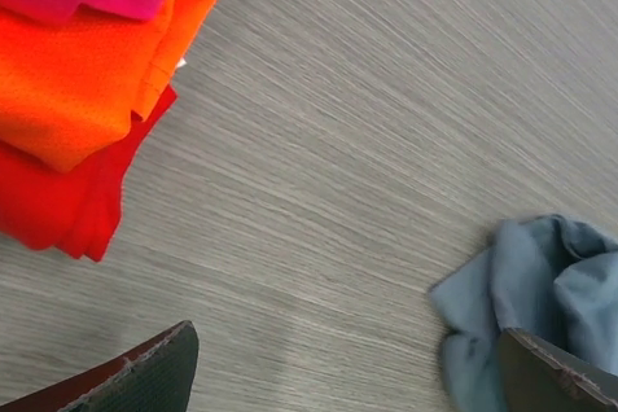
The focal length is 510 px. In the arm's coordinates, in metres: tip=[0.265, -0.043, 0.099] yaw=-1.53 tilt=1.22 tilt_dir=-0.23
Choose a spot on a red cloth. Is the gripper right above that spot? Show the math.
Red cloth: at (3, 191)
Spot straight below the gripper: (229, 357)
Gap right in the picture ≈ -0.089 m
Gap up in the picture ≈ 0.031 m
Picture right, in the arm's axes = (cos(yaw), sin(yaw)) = (cos(-1.53), sin(-1.53)) = (0.041, -0.999)
Picture up, in the arm's axes = (-sin(yaw), cos(yaw)) = (0.999, 0.041)
Move = gap right · picture right + gap up · picture up = -0.089 · (0.041, -0.999) + 0.031 · (0.999, 0.041) = (0.027, 0.090) m
Goal = tip + move = (0.265, -0.043) + (0.027, 0.090) = (0.292, 0.047) m
Distance to move = √(0.027² + 0.090²) = 0.094 m
Lined up (within 0.02 m)? 0.094 ≥ 0.02, so no
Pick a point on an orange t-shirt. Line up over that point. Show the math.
Orange t-shirt: at (57, 93)
Spot straight below the gripper: (229, 357)
Gap right in the picture ≈ -0.082 m
Gap up in the picture ≈ 0.044 m
Picture right, in the arm's axes = (cos(yaw), sin(yaw)) = (cos(-1.53), sin(-1.53)) = (0.041, -0.999)
Picture up, in the arm's axes = (-sin(yaw), cos(yaw)) = (0.999, 0.041)
Move = gap right · picture right + gap up · picture up = -0.082 · (0.041, -0.999) + 0.044 · (0.999, 0.041) = (0.041, 0.084) m
Goal = tip + move = (0.265, -0.043) + (0.041, 0.084) = (0.306, 0.041) m
Distance to move = √(0.041² + 0.084²) = 0.093 m
Lined up before moving (within 0.02 m)? 0.093 ≥ 0.02, so no
